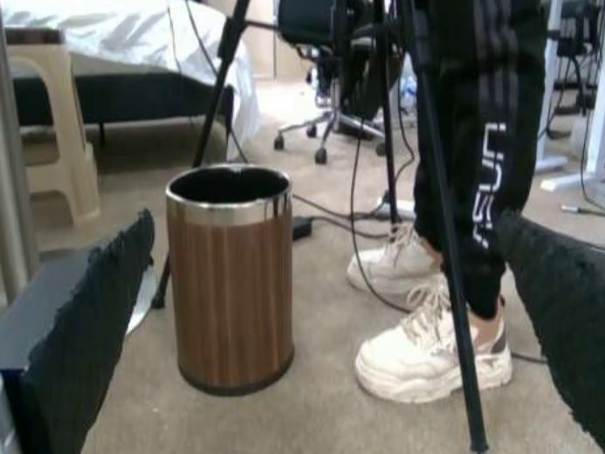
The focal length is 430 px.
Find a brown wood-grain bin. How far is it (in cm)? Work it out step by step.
Location: (230, 278)
Edge pixels: (172, 280), (292, 278)
Apparent size = √((292 - 172)² + (280 - 278)²) = 120 px
True size ≈ 19.7 cm
Distance from the camera = focal length × true size / apparent size = 430 × 19.7 / 120 = 70.6 cm
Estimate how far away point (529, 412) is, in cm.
64.7
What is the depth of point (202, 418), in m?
0.661
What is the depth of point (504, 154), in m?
0.639
